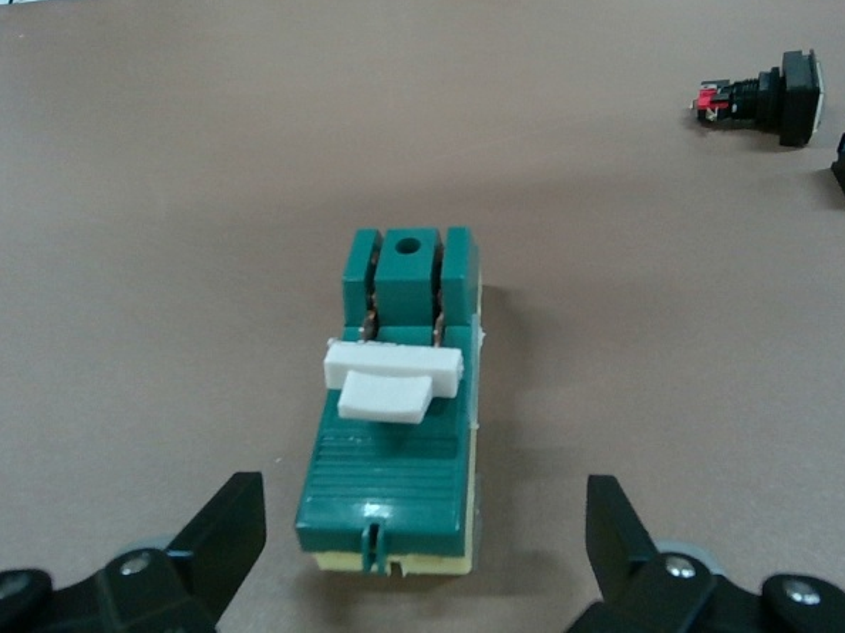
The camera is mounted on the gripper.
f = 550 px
For the switch @ (393, 478), what's the left/right correction for the gripper?
0.7 centimetres left
